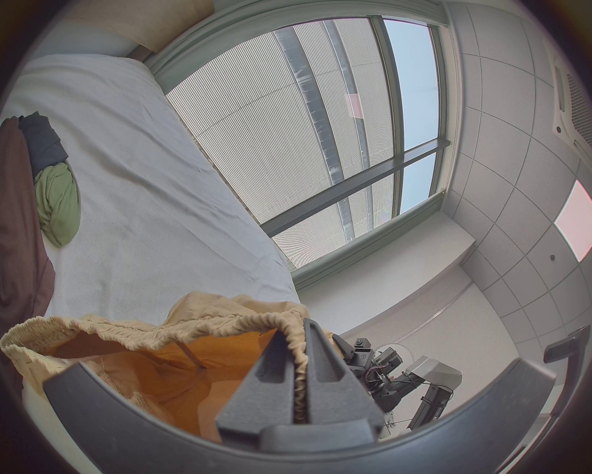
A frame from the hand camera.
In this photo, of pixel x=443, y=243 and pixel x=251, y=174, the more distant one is pixel x=443, y=243.
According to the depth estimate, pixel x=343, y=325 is one hundred eighty-one centimetres from the camera.
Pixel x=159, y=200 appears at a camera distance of thirty-seven centimetres.
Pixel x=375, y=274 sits two hundred four centimetres from the camera.
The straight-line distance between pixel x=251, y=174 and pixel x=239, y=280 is ninety-one centimetres.
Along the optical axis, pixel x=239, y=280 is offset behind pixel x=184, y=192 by eleven centimetres.
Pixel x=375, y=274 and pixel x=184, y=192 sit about two hundred twenty-six centimetres from each other.
